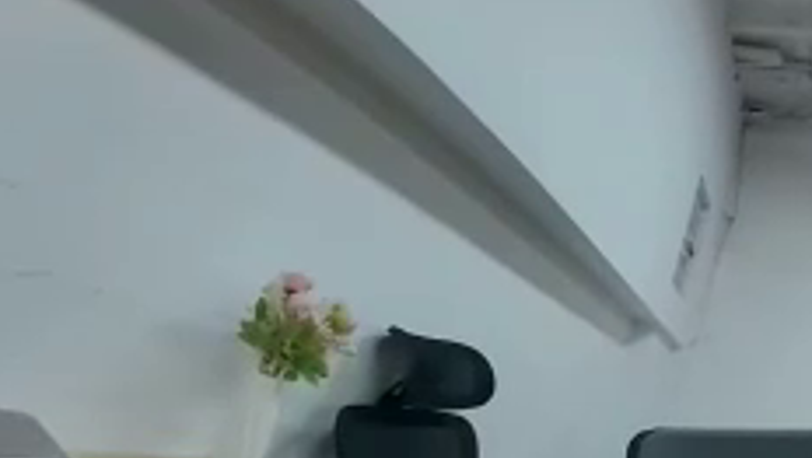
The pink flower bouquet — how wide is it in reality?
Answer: 0.140 meters.
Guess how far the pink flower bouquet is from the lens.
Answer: 0.761 meters.
